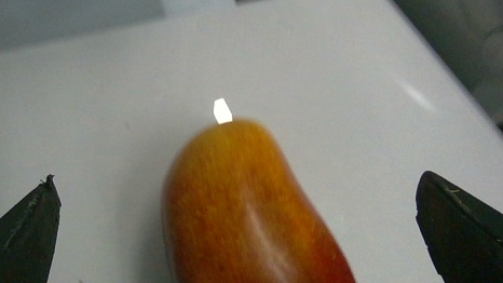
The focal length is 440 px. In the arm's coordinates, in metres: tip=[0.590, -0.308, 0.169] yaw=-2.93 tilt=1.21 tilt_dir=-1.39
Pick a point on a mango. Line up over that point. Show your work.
Mango: at (262, 256)
Going straight down, the gripper lands at: (215, 264)
Gap right in the image ≈ 0.015 m
Gap up in the image ≈ 0.002 m
Image right, in the arm's axes = (cos(yaw), sin(yaw)) = (cos(-2.93), sin(-2.93)) = (-0.978, -0.210)
Image up, in the arm's axes = (-sin(yaw), cos(yaw)) = (0.210, -0.978)
Move = gap right · image right + gap up · image up = 0.015 · (-0.978, -0.210) + 0.002 · (0.210, -0.978) = (-0.014, -0.005) m
Goal = tip + move = (0.590, -0.308) + (-0.014, -0.005) = (0.576, -0.313) m
Distance to move = √((-0.014)² + (-0.005)²) = 0.015 m
Lined up before moving (within 0.02 m)? 0.015 < 0.02, so yes
